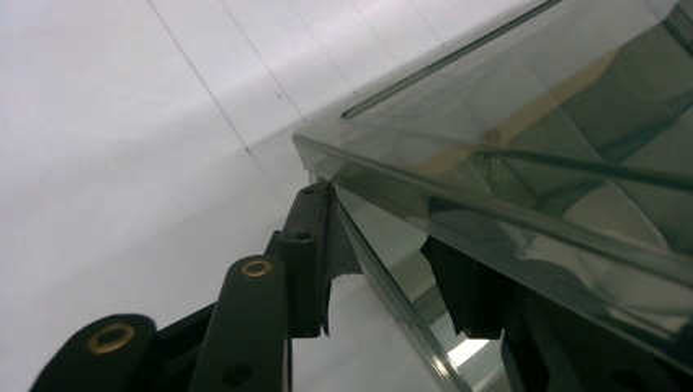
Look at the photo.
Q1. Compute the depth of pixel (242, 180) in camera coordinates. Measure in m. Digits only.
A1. 0.157

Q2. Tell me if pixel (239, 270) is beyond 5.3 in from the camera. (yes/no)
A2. no

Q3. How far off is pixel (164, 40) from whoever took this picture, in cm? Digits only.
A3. 16.8

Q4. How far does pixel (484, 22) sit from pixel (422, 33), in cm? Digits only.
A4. 4.1

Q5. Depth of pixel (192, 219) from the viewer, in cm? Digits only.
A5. 15.0

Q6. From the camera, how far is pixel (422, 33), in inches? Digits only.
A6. 7.7

